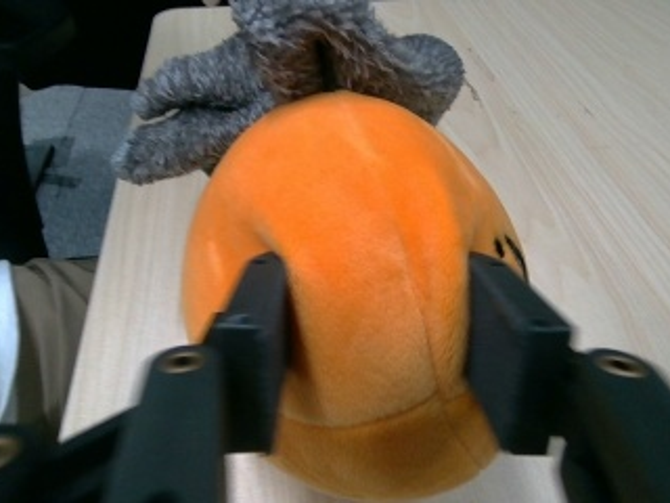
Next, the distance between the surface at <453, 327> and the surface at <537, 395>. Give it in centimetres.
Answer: ~2.0 centimetres
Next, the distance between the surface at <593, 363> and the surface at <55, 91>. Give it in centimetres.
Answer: ~189.3 centimetres
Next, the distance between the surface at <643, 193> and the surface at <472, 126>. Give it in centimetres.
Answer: ~12.0 centimetres
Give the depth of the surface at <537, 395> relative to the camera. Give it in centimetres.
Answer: ~7.2 centimetres
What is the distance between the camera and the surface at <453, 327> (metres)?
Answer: ~0.088 metres
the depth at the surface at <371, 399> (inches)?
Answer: ~3.4 inches
